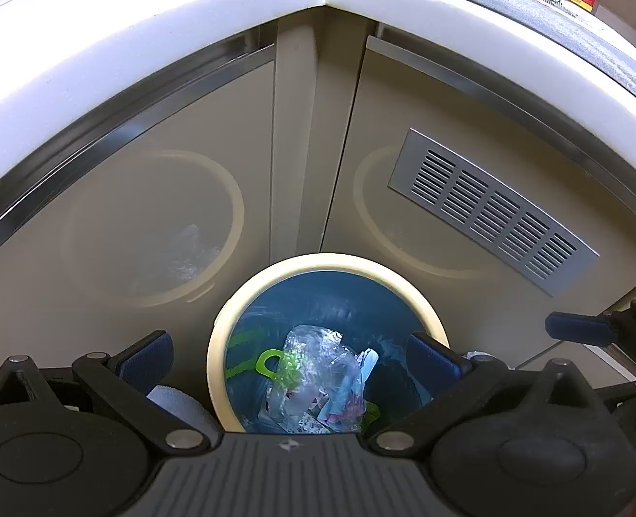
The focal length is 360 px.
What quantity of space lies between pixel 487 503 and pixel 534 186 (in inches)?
11.98

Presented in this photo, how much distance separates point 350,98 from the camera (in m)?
0.322

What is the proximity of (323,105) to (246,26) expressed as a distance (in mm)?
157

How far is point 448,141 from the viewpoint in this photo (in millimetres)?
298

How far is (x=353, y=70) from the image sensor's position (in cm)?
29.7

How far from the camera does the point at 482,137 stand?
0.902 feet

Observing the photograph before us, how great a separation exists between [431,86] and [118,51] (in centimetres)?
23.8

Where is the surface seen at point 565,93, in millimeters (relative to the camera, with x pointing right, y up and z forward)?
(176, 112, 189)

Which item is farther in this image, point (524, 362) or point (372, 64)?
point (524, 362)

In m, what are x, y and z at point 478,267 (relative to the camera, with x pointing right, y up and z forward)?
(0.182, -0.011, 0.382)

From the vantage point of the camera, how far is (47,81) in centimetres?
10.9

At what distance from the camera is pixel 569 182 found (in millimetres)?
249

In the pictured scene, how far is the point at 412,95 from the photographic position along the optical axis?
11.20 inches

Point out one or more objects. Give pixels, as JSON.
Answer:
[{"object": "blue bag", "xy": [327, 307]}, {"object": "cream-rimmed bin", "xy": [327, 261]}]

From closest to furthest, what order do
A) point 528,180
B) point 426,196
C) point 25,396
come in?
1. point 25,396
2. point 528,180
3. point 426,196

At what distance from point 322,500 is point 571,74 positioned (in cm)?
27.0

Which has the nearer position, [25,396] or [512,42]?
[25,396]

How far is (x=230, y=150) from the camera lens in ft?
0.921
